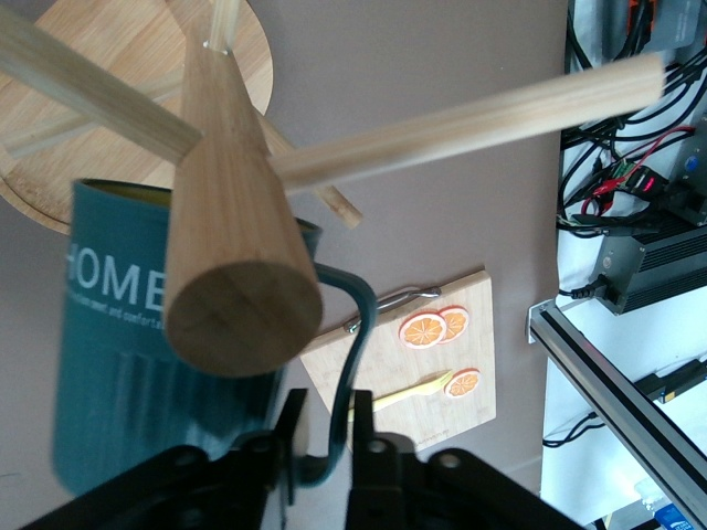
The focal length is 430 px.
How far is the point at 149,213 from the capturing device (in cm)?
11.0

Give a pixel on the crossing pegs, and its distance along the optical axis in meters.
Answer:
[464,116], 0.086 meters

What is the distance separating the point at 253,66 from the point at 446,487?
0.290 metres

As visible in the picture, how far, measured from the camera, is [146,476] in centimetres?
10.6

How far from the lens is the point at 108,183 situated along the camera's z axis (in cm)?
12.7

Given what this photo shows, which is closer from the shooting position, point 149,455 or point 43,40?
point 43,40

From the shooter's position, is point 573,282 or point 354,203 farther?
point 573,282

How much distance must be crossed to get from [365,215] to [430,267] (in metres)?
0.111

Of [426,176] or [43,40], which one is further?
[426,176]

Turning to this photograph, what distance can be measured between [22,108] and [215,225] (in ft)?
0.983

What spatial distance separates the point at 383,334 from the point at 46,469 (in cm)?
41.7

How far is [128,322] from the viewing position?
4.69 inches

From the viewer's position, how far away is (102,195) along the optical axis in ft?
0.374

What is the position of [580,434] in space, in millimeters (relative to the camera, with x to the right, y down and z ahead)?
(473, 349, 898)

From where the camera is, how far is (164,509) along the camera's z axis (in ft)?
0.334

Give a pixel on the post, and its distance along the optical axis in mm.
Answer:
(227, 277), 60 mm

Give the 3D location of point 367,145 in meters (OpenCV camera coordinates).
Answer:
(0.002, -0.026, 0.090)

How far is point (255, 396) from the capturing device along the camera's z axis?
0.137m

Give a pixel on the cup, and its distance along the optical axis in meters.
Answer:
(112, 332), 0.121 meters

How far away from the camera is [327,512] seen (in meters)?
0.767
